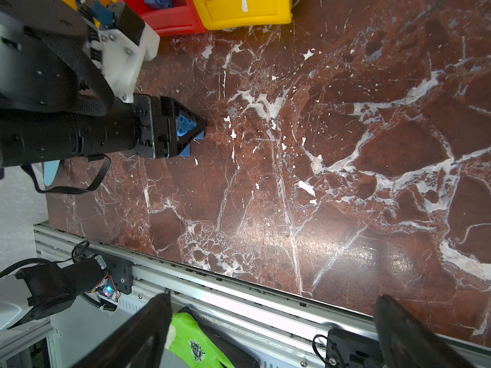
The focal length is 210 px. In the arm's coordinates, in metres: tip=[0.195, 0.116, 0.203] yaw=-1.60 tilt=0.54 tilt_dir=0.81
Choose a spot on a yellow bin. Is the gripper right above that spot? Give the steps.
Yellow bin: at (223, 14)
Spot straight below the gripper: (328, 209)
Error right in the image ≈ -0.127 m
Error up in the image ≈ 0.226 m
Image right, in the arm's axes = (cos(yaw), sin(yaw)) = (cos(-1.60), sin(-1.60)) = (-0.029, -1.000)
Image up, in the arm's axes = (-sin(yaw), cos(yaw)) = (1.000, -0.029)
Move = error right × image right + error up × image up = -0.127 × (-0.029, -1.000) + 0.226 × (1.000, -0.029) = (0.230, 0.120) m
New position = tip + move = (0.195, 0.116) + (0.230, 0.120) = (0.425, 0.236) m
Distance to move = √(0.230² + 0.120²) = 0.259 m
Lined up (within 0.02 m)? 0.259 ≥ 0.02, so no
